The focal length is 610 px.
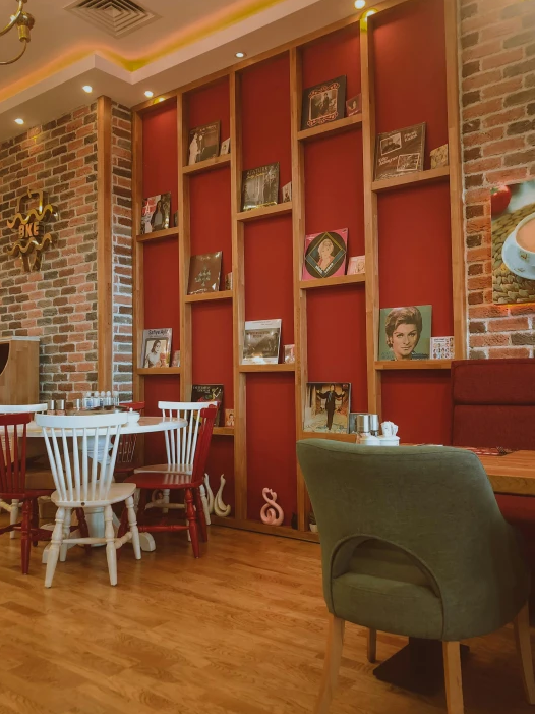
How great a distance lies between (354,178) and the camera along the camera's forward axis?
159 inches

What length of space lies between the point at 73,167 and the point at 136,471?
9.32 feet

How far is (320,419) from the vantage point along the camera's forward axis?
4066 millimetres

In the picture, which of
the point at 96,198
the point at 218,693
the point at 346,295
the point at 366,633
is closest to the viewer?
the point at 218,693

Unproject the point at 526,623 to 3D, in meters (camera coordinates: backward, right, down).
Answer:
(-1.91, 0.81, 0.83)

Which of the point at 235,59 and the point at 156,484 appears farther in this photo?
the point at 235,59

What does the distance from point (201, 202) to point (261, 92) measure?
94 centimetres

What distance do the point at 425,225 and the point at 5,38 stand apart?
348 centimetres

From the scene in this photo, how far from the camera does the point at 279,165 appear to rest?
173 inches

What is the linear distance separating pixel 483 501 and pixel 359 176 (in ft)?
9.66

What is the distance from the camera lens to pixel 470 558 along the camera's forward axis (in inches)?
59.5

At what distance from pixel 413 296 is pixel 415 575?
7.79 feet

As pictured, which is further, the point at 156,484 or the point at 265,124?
the point at 265,124

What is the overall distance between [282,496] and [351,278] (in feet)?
5.23

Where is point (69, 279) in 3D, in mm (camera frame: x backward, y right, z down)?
(-5300, -1712, -669)

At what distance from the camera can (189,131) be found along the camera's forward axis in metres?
4.93

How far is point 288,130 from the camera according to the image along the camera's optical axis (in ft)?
14.3

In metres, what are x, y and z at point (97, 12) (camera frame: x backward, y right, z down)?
(-4.26, -1.19, -2.40)

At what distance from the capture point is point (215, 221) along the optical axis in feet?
15.7

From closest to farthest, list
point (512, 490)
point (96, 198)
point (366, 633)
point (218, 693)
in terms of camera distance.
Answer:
point (512, 490) → point (218, 693) → point (366, 633) → point (96, 198)

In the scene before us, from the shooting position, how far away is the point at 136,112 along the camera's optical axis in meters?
5.26

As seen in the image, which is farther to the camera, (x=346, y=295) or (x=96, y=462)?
(x=346, y=295)

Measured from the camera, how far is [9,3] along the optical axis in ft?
13.7
